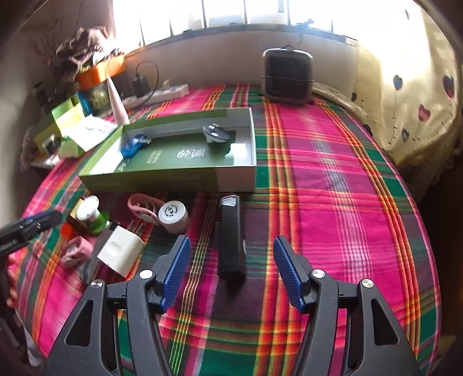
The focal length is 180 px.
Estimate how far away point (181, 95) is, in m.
0.447
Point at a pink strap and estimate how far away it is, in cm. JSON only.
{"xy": [145, 206], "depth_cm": 17.0}
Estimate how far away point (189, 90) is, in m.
0.512
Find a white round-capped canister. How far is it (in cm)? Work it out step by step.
Pixel: (173, 216)
Opposite edges: (160, 224), (187, 211)
Size in pixels = sqrt((187 - 160)**2 + (224 - 211)**2) = 30 px
True size ~ 2.7 cm
Depth = focal length * true size / size in pixels = 180 * 2.7 / 30 = 16.2 cm
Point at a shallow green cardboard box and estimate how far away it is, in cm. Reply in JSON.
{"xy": [162, 180], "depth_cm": 18.1}
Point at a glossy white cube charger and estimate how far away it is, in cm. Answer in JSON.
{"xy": [121, 250], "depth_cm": 12.9}
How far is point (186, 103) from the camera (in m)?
0.409
